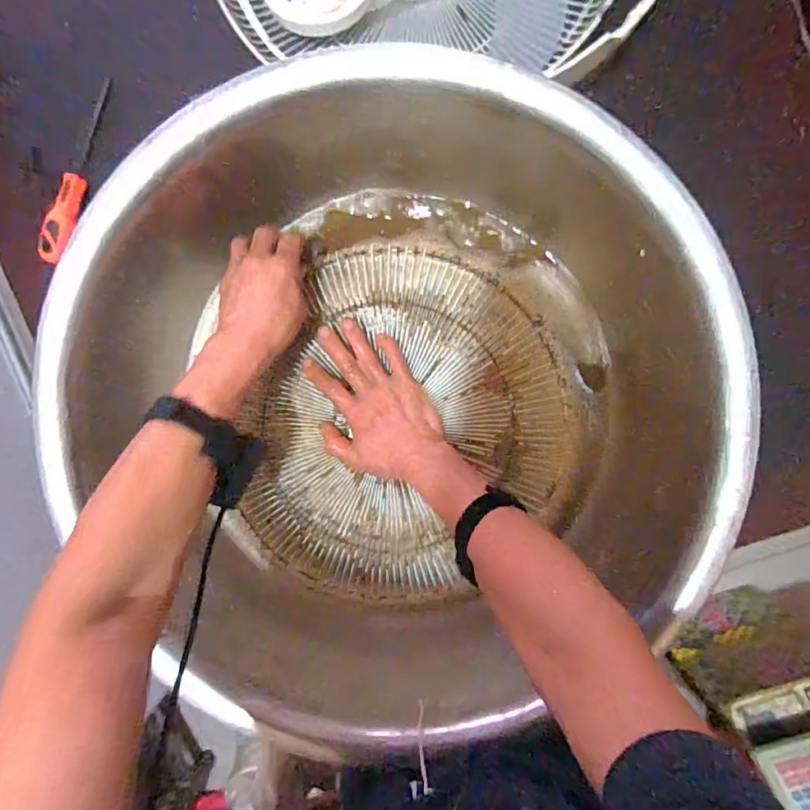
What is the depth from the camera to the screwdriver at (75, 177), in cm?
57.5
